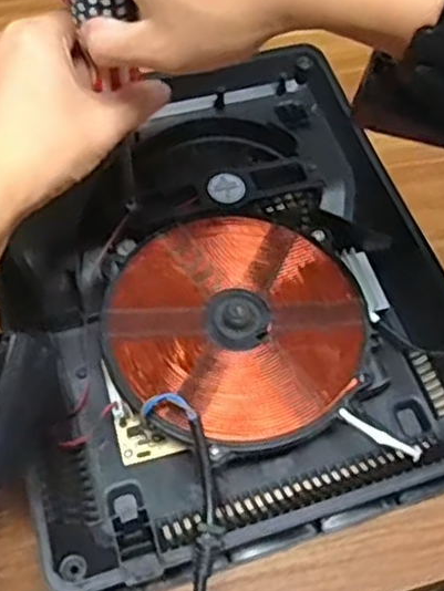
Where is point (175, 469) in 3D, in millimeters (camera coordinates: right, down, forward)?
(-27, 100, 445)

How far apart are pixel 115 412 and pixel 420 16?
0.279 metres

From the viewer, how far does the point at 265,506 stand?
0.444 m

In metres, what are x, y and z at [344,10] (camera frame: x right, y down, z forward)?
(0.046, -0.108, 0.283)

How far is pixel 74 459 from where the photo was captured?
44.7 centimetres

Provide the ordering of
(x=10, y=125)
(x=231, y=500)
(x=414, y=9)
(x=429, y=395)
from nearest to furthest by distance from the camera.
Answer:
(x=414, y=9), (x=10, y=125), (x=231, y=500), (x=429, y=395)

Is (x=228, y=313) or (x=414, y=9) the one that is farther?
(x=228, y=313)

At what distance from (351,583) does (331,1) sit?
12.46 inches

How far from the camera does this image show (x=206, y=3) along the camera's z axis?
0.991ft

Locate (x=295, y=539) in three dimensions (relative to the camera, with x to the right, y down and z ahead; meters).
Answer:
(0.042, 0.140, 0.444)

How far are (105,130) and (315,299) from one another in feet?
0.567

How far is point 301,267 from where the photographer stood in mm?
480

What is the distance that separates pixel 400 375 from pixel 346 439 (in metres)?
0.059

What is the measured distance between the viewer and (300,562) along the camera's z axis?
0.441 meters

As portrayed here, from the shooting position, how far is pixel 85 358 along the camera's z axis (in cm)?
47.9

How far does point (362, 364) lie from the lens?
1.470 feet

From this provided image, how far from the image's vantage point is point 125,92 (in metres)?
0.389

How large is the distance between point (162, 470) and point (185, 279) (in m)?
0.114

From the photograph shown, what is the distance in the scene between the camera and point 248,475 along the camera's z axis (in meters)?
0.447

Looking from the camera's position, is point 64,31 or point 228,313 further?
point 228,313

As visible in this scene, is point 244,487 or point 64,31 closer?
point 64,31

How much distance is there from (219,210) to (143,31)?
0.645 ft

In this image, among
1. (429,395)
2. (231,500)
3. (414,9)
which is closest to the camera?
(414,9)
